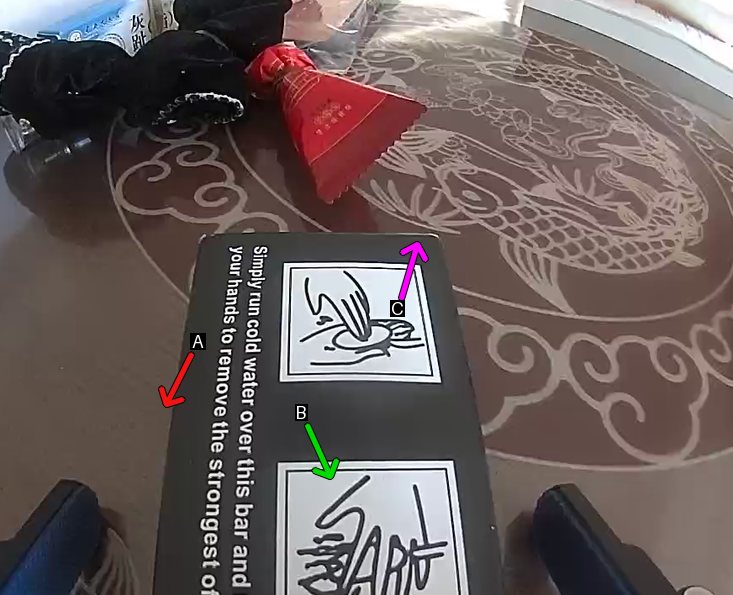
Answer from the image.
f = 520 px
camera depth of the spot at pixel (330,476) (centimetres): 8
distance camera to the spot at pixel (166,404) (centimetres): 13
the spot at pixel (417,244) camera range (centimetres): 12
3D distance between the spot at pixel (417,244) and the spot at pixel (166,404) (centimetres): 8
